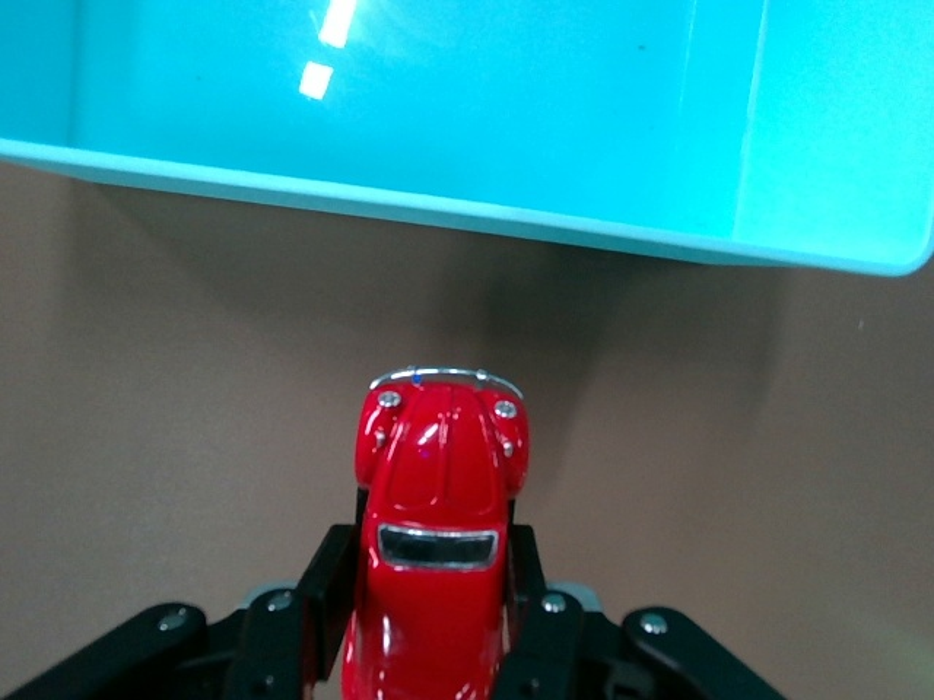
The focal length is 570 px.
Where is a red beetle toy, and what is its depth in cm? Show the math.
Pixel: (442, 438)
Edge pixels: (361, 531), (505, 540)
Size in the image = √((505 − 361)² + (540 − 531)²) = 144 px
True size ≈ 3.6 cm
Depth = focal length × true size / size in the image = 570 × 3.6 / 144 = 14.2 cm
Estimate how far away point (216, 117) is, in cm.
23.2
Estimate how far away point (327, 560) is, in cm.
13.6
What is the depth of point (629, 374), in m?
0.281
